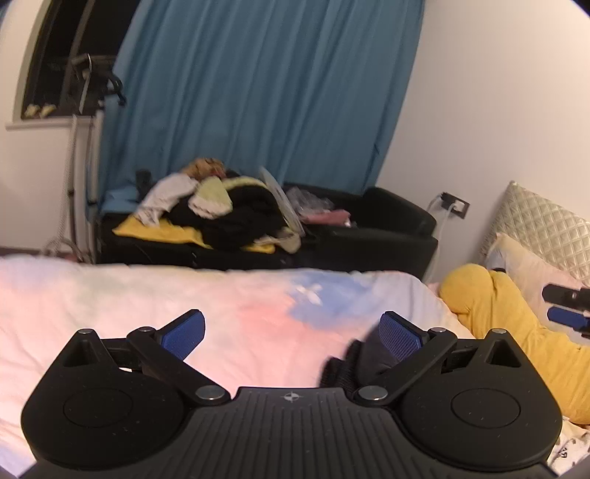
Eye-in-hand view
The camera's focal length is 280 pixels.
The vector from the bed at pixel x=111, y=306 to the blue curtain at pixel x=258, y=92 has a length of 1290mm.
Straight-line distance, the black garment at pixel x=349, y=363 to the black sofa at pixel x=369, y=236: 731mm.
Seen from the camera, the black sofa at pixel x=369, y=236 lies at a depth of 1063mm.
